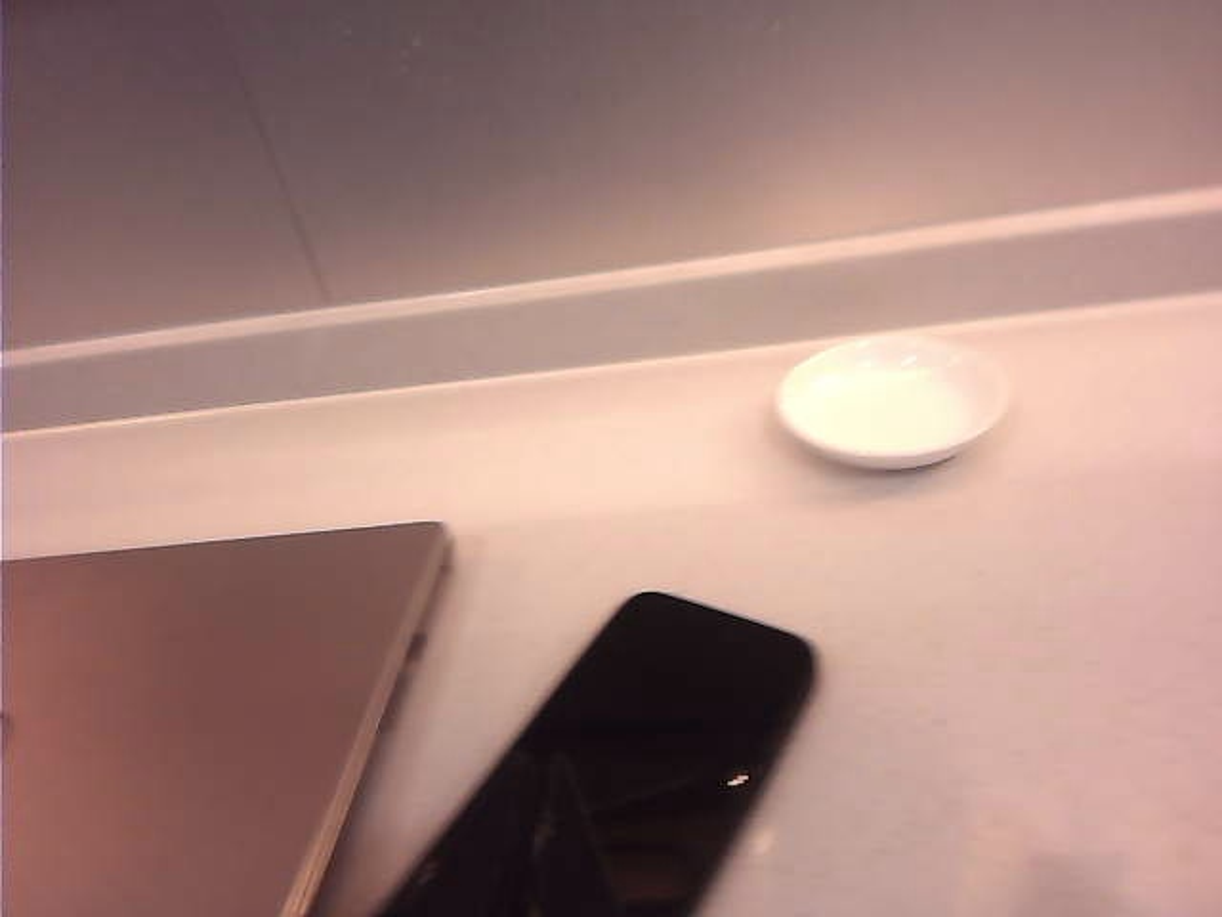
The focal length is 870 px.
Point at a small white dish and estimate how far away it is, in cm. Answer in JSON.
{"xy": [898, 400], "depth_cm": 42.8}
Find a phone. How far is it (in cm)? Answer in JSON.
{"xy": [608, 812], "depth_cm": 26.6}
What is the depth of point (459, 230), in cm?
49.2
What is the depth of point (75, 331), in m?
0.548
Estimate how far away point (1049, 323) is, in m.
0.474
